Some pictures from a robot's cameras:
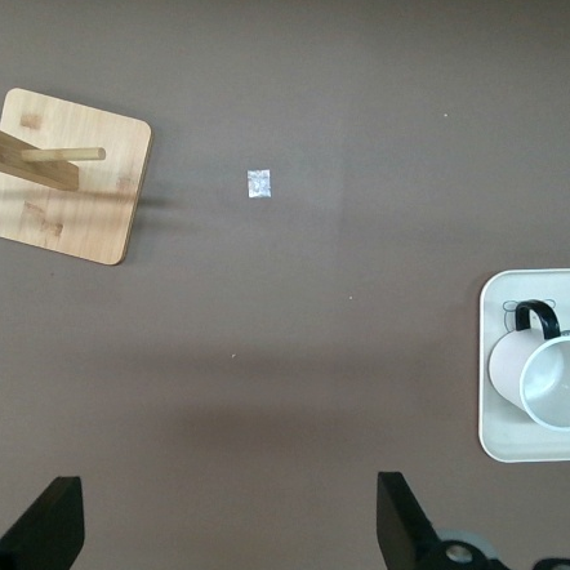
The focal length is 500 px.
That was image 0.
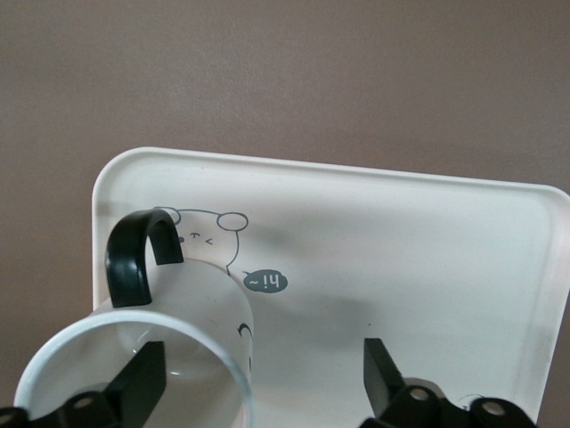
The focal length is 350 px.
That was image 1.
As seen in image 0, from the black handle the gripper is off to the left.
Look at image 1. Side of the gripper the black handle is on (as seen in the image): left
